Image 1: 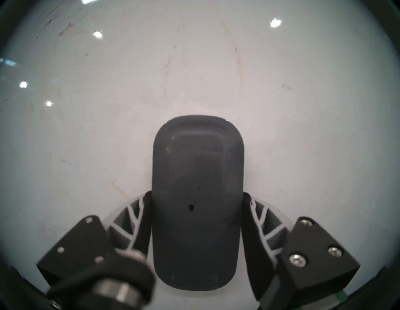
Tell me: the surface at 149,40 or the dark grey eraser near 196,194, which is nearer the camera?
the dark grey eraser near 196,194
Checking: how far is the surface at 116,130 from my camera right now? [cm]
roughly 12 centimetres
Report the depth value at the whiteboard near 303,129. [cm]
roughly 12 centimetres
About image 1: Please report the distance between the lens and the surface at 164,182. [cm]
roughly 9 centimetres
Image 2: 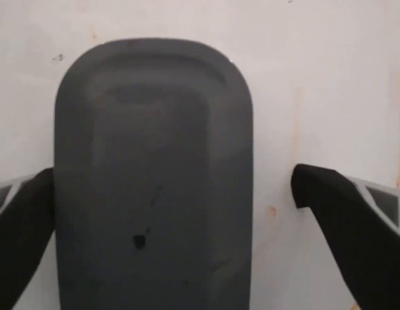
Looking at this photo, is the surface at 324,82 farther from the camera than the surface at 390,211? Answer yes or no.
yes
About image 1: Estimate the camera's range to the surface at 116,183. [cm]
roughly 12 centimetres
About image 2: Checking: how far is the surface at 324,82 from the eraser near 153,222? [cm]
roughly 8 centimetres
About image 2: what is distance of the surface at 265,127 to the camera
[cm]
roughly 12 centimetres
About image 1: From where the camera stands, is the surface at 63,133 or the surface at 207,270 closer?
the surface at 207,270
